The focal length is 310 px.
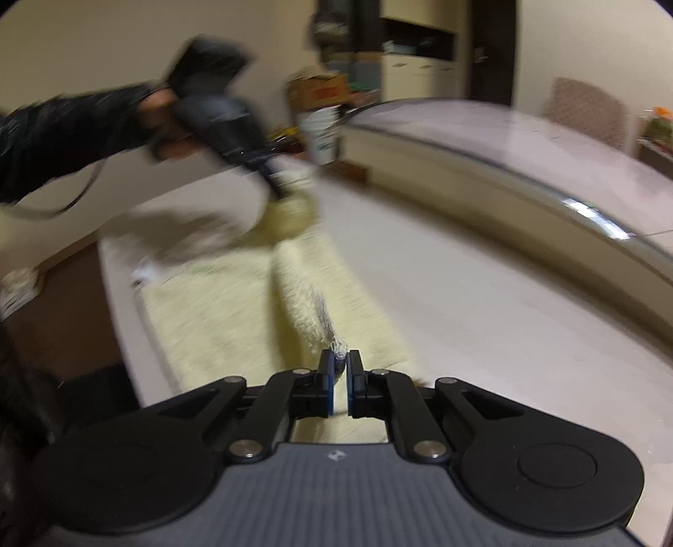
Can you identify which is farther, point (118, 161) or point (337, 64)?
point (337, 64)

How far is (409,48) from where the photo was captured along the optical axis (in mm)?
2331

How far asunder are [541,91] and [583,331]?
171.1 cm

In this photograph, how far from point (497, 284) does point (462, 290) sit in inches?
1.77

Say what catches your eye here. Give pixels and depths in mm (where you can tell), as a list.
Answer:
- towel (219, 319): 261 mm
- white bucket (321, 132): 2109 mm
- chair (584, 112)
- cardboard box (319, 90): 1920 mm

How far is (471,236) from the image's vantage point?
1.193 feet

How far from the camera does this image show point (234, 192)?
0.478 metres

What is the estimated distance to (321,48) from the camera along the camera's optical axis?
1.964 meters

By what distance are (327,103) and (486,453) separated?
2420 millimetres

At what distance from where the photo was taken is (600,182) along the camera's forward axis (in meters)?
0.307

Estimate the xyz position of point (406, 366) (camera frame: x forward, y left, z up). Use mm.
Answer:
(214, -47, -56)

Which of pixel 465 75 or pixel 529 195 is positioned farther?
pixel 465 75

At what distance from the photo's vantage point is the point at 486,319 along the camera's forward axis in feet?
0.840

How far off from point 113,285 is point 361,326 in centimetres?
30.1

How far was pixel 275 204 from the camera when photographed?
1.025ft

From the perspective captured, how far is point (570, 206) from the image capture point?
266 millimetres

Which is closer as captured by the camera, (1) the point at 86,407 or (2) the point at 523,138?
(1) the point at 86,407

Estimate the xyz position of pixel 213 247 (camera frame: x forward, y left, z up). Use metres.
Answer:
(0.353, 0.155, 0.049)
